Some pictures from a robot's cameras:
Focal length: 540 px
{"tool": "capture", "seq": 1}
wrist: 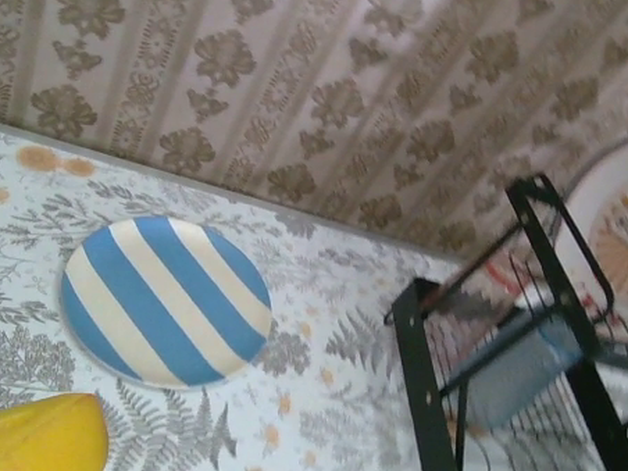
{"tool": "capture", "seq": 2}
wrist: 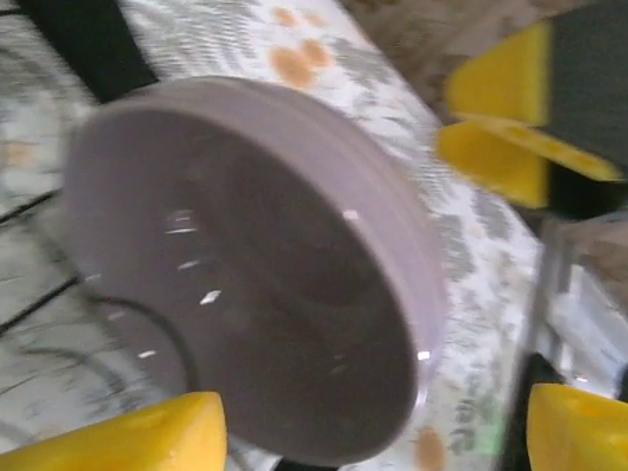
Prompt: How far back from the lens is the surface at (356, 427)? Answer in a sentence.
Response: By my estimate, the surface at (356, 427) is 20 cm from the camera.

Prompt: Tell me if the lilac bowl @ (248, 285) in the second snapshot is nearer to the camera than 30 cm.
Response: yes

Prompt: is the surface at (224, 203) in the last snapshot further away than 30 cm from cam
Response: no

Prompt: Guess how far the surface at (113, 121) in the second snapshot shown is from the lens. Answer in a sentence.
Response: The camera sees the surface at (113, 121) in the second snapshot shown at a depth of 17 cm.

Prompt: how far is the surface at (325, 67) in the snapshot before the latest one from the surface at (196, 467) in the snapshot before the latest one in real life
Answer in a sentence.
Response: distance from the surface at (196, 467) in the snapshot before the latest one to the surface at (325, 67) in the snapshot before the latest one is roughly 43 cm

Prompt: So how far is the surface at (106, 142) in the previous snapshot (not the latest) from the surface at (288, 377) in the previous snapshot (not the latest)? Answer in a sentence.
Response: The Euclidean distance from the surface at (106, 142) in the previous snapshot (not the latest) to the surface at (288, 377) in the previous snapshot (not the latest) measures 36 cm.

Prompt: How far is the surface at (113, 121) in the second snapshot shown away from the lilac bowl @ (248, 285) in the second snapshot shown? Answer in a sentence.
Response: The distance of the surface at (113, 121) in the second snapshot shown from the lilac bowl @ (248, 285) in the second snapshot shown is about 10 cm.

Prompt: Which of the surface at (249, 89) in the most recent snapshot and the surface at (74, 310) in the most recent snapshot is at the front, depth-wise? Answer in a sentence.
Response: Checking the surface at (249, 89) in the most recent snapshot against the surface at (74, 310) in the most recent snapshot, the one with less depth is the surface at (249, 89) in the most recent snapshot.

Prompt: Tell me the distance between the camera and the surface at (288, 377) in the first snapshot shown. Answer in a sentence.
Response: From where the picture was taken, the surface at (288, 377) in the first snapshot shown is about 56 cm away.

